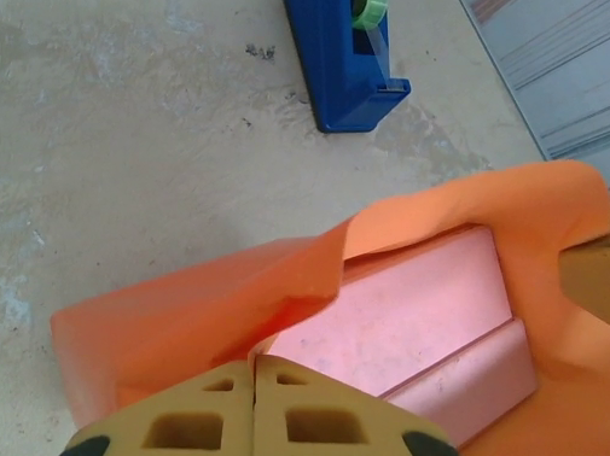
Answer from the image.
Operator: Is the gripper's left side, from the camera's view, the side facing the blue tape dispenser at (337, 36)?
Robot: No.
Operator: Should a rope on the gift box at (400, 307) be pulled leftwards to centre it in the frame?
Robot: Yes.
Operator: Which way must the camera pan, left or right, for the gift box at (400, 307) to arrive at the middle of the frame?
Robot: Right.
